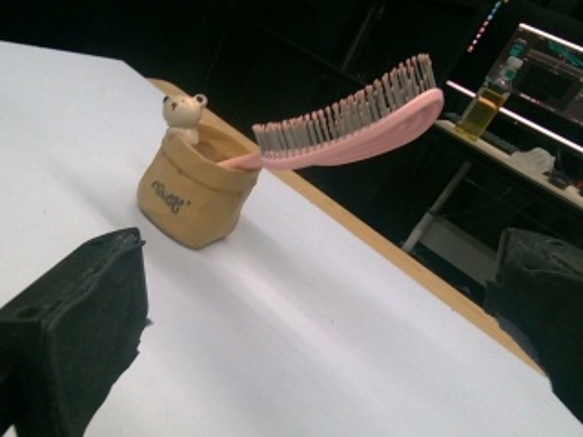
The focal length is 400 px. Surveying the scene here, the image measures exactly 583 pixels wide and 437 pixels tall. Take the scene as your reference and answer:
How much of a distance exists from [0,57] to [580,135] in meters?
1.60

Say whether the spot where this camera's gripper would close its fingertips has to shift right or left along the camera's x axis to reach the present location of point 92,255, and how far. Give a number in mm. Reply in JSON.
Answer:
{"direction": "left", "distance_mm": 46}

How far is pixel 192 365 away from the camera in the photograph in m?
0.23

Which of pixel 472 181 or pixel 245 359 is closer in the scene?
pixel 245 359

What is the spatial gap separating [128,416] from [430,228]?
163.8 cm

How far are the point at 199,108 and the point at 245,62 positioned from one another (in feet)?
4.41

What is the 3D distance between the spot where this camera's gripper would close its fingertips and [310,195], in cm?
43.7

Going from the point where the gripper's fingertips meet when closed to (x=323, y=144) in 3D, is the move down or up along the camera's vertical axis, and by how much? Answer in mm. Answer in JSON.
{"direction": "up", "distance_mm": 49}

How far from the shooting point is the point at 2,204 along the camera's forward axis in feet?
0.86

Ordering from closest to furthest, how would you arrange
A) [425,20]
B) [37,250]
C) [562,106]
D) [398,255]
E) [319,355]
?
[37,250]
[319,355]
[398,255]
[562,106]
[425,20]

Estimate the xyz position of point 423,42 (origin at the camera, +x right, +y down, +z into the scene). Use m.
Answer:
(0.537, -0.716, 1.614)

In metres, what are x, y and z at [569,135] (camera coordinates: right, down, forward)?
(0.952, -0.284, 1.362)

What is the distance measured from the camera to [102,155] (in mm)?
370

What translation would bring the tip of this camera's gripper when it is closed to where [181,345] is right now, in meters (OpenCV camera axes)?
(-0.072, 0.069, 0.121)

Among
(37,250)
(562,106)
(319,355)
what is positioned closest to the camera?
(37,250)

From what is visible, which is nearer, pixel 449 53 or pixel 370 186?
pixel 449 53

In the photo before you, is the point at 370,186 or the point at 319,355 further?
the point at 370,186

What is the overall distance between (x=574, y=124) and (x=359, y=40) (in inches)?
38.38

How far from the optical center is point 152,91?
0.57m

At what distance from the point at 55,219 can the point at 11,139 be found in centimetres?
11.2

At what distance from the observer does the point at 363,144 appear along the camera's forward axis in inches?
8.61

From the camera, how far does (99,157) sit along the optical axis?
363 mm

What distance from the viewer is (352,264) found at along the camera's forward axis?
1.333 feet

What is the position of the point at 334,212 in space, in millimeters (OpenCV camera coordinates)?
(58, -9, 544)

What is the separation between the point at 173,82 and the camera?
58.20 inches

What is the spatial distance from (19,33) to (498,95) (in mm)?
1347

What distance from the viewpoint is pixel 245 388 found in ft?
0.75
